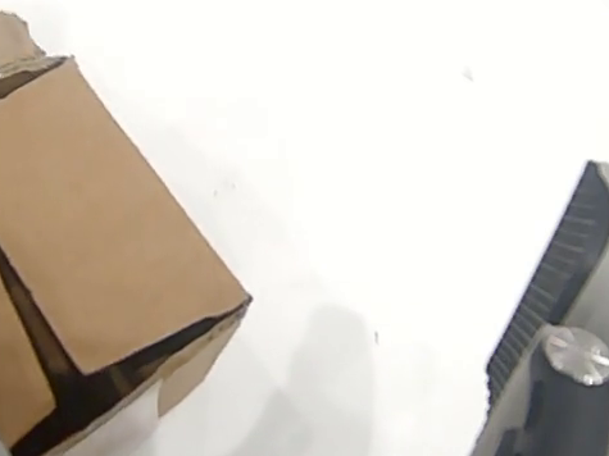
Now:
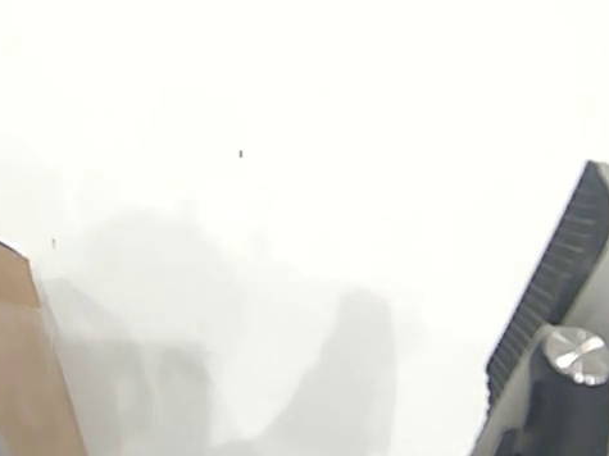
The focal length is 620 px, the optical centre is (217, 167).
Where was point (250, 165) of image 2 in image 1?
hidden
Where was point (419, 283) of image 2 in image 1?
out of view
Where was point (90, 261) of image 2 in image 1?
[408, 362]
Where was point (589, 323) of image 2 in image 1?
on the gripper
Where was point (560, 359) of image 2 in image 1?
on the gripper
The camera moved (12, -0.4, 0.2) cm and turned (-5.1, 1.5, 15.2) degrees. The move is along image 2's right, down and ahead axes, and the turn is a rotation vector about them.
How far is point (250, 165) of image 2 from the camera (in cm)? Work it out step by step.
Same point in image 1: hidden, so can't triangulate
Depth by eye ≈ 24.2 cm
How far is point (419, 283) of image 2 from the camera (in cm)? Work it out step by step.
Same point in image 1: out of view, so can't triangulate
Depth by eye ≈ 22.5 cm
